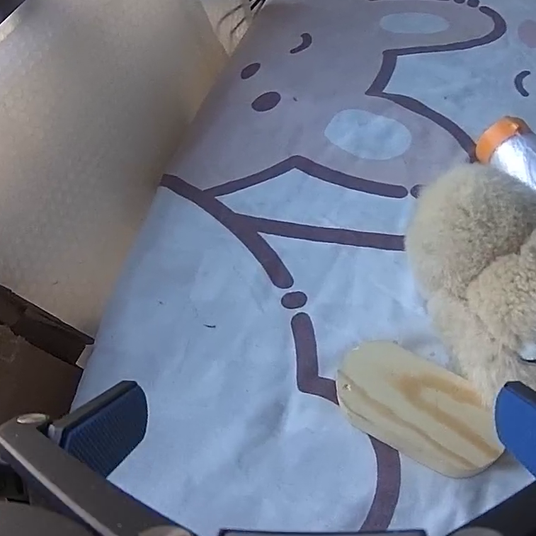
### Should I advise someone starting from the wooden block at 422,409 to search to the right in the image for the plush toy?
yes

### Assuming x increases rightward, does the orange cap at 505,128 have a larger x-coordinate than the image's centre pixel?
yes

### Keeping the plush toy visible while masking the wooden block at 422,409, from which side of the image should a card slide in: right or left?
left

